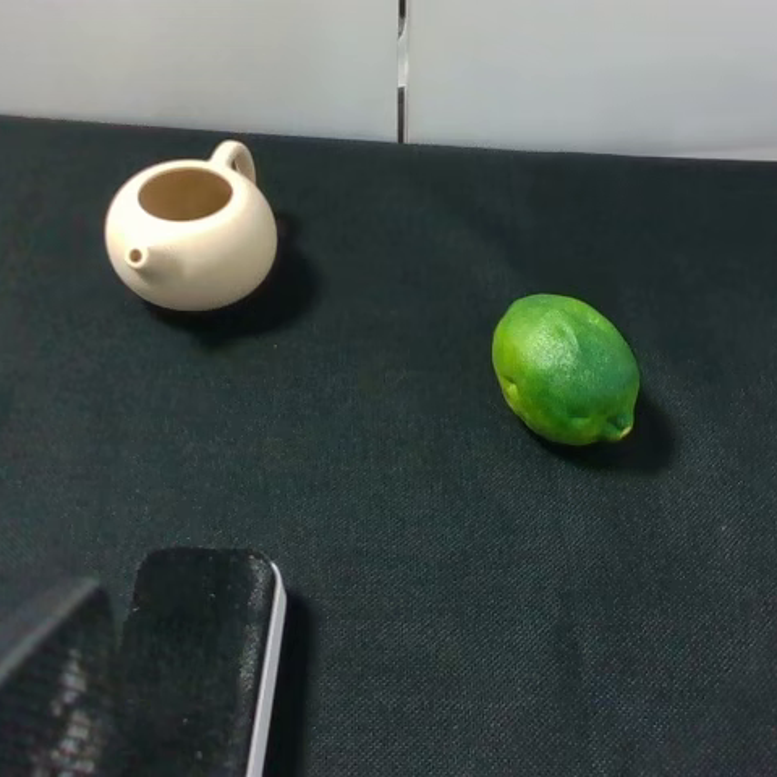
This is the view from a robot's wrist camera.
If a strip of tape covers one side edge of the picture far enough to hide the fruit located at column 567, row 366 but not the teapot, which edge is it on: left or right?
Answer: right
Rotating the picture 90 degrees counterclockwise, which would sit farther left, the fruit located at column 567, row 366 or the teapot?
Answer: the teapot
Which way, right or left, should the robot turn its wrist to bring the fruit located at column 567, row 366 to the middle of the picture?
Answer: right
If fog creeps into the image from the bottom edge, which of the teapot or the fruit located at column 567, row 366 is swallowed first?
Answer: the fruit
